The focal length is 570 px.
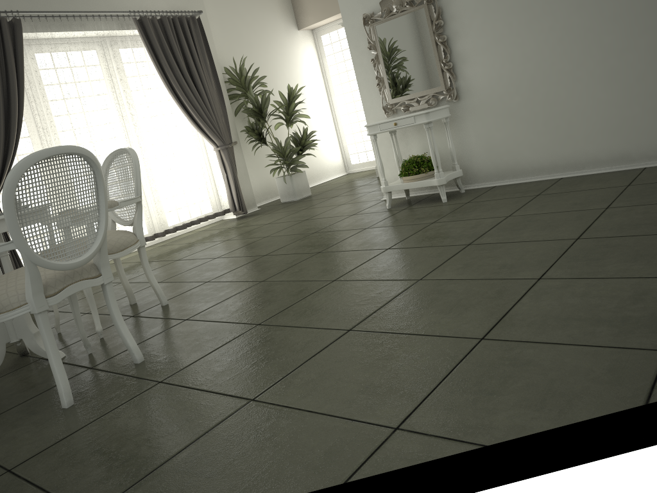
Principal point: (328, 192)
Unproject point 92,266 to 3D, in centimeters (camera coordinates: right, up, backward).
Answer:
(-108, -34, -260)

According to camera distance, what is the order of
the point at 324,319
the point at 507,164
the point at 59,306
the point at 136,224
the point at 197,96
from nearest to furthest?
the point at 324,319, the point at 136,224, the point at 59,306, the point at 507,164, the point at 197,96

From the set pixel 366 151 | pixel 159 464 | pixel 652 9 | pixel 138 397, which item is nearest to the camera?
pixel 159 464

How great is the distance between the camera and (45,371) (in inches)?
115

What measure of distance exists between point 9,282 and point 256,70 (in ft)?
18.8

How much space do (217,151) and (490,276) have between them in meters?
4.97

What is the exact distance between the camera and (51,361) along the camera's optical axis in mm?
2367

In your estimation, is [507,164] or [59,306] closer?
[59,306]

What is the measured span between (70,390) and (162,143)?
4.58 meters

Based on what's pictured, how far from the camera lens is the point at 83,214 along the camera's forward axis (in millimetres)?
2520

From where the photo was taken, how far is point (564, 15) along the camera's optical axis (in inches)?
174

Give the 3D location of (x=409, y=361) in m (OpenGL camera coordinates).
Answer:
(0.29, -0.60, -2.01)

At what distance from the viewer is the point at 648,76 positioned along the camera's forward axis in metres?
4.16

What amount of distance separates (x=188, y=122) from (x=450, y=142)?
3417mm

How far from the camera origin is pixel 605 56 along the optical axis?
4309mm

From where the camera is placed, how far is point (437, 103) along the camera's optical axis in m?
5.27

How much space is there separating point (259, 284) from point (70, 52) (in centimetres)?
384

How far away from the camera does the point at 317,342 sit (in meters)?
2.40

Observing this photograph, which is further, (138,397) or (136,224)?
(136,224)

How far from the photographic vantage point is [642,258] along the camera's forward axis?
244 cm

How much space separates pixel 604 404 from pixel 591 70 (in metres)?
3.54

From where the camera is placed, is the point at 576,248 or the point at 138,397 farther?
the point at 576,248

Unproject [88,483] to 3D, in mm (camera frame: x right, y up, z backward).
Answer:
(-725, -880, -1715)
